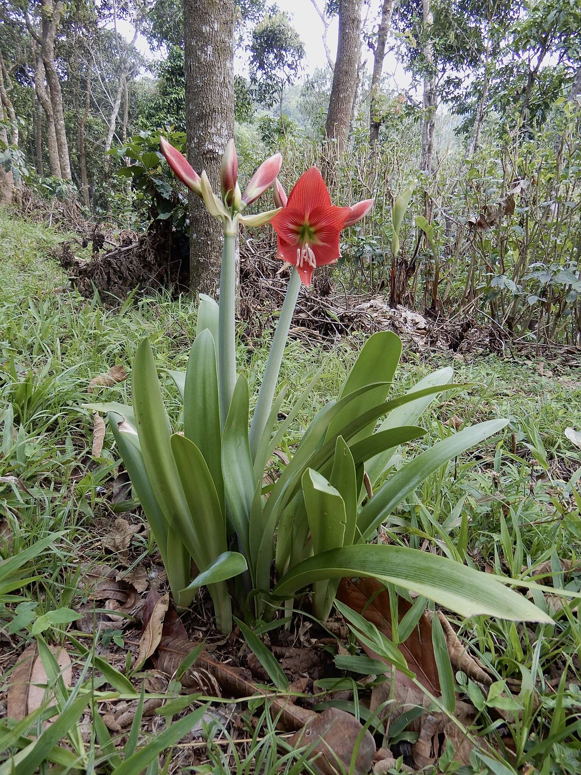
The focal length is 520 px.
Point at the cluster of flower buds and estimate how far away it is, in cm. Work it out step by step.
Position in the image: (228, 185)
Edge pixels: (161, 151), (277, 208)
Size in the image = √((277 - 161)² + (208 - 151)²) = 129 px
Real size ≈ 13.1 cm
Distance = focal length · real size / size in the image = 520 · 13.1 / 129 = 52.8 cm
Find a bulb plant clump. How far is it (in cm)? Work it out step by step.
Position in the image: (325, 460)
Edge pixels: (162, 139), (328, 611)
Size in the image = √((328 - 162)² + (611 - 139)²) = 500 px
Real size ≈ 52.9 cm
Distance = focal length · real size / size in the image = 520 · 52.9 / 500 = 55.0 cm
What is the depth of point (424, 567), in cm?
43.1
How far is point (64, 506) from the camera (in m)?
0.72
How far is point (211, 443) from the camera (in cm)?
57.7
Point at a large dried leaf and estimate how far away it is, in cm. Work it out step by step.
Position in the image: (227, 680)
Edge pixels: (160, 646), (309, 720)
Size in the image = √((309 - 160)² + (720 - 646)²) = 166 px
Real size ≈ 17.0 cm
Distance = focal length · real size / size in the image = 520 · 17.0 / 166 = 53.3 cm
